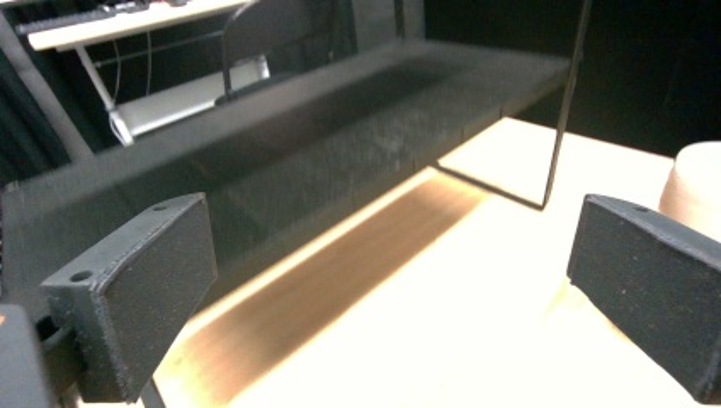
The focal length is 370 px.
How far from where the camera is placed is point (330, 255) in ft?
1.039

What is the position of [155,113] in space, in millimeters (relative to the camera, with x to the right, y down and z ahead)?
(-969, -431, 1747)

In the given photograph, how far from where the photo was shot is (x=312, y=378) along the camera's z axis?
22.9cm

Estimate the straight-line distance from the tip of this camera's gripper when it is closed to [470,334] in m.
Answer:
0.164

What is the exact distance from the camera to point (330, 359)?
0.781ft

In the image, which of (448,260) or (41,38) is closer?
(448,260)

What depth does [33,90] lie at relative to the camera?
5.567ft

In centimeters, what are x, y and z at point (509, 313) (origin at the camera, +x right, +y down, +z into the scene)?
(10.3, 7.5, 25.0)

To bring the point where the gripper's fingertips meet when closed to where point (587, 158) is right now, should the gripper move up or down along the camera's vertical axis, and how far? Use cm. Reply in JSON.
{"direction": "up", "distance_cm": 5.4}

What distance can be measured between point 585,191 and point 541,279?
132 mm

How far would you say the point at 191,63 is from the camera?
2045 mm

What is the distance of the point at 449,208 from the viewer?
13.86 inches

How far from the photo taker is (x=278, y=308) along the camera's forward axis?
0.908ft

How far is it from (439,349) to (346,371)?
61 mm

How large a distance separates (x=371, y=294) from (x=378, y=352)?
0.159 feet

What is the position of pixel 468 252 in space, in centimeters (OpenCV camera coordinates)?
(9.0, 4.0, 30.2)

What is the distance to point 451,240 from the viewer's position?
315 mm

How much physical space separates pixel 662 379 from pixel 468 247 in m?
0.143

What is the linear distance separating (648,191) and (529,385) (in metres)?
0.242

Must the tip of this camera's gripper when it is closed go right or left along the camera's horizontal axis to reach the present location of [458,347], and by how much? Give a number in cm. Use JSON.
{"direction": "right", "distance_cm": 5.3}

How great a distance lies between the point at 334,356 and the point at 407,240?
121mm

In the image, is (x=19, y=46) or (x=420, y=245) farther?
(x=19, y=46)

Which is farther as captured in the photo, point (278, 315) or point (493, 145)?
point (493, 145)

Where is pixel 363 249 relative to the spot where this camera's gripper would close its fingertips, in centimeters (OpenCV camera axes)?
(-0.7, 3.3, 20.6)

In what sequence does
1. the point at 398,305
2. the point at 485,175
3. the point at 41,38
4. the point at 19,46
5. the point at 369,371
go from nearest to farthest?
the point at 369,371 → the point at 398,305 → the point at 485,175 → the point at 41,38 → the point at 19,46

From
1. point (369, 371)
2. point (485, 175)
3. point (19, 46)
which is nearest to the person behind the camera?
point (369, 371)

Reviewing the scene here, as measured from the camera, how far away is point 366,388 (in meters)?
0.220
